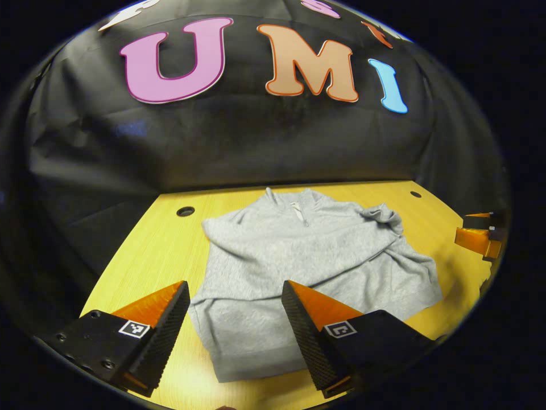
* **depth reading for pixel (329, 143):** 53 centimetres.
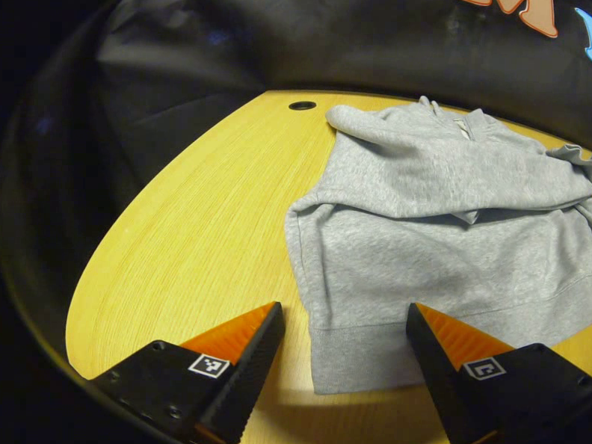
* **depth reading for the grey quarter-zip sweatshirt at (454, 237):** 17 centimetres.
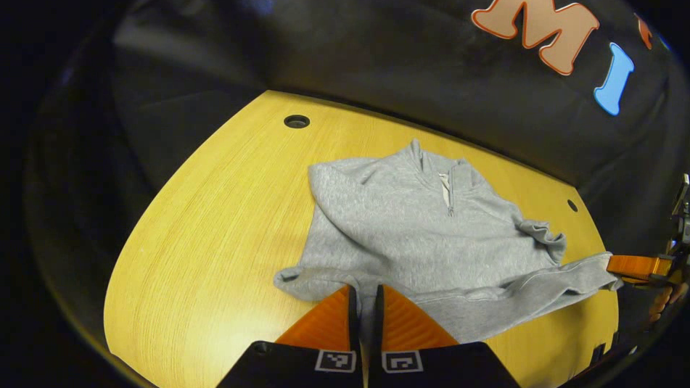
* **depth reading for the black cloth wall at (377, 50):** 33 centimetres.
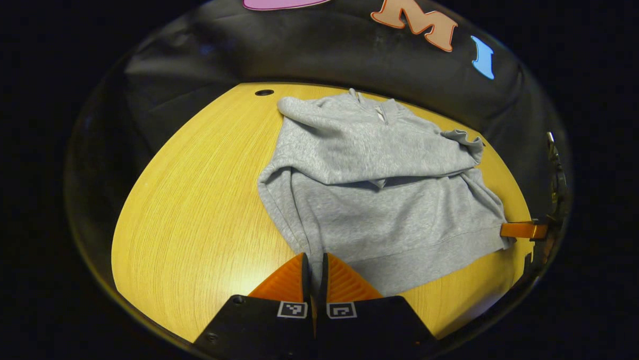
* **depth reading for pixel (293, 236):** 15 centimetres.
